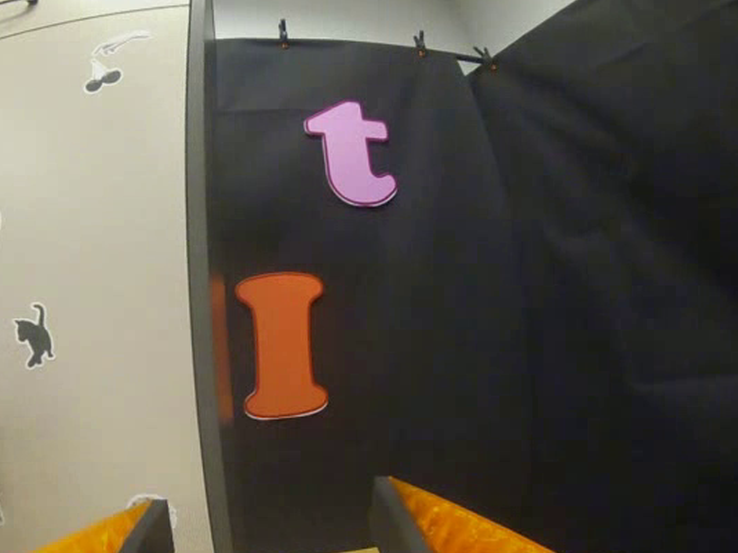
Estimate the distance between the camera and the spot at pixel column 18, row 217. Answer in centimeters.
26.9cm
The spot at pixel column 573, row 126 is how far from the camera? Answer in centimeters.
83.5cm
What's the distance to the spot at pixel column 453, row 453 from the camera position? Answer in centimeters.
86.4cm
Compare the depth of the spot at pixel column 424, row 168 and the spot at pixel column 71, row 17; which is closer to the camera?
The spot at pixel column 71, row 17
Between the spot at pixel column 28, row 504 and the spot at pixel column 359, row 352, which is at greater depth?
The spot at pixel column 359, row 352
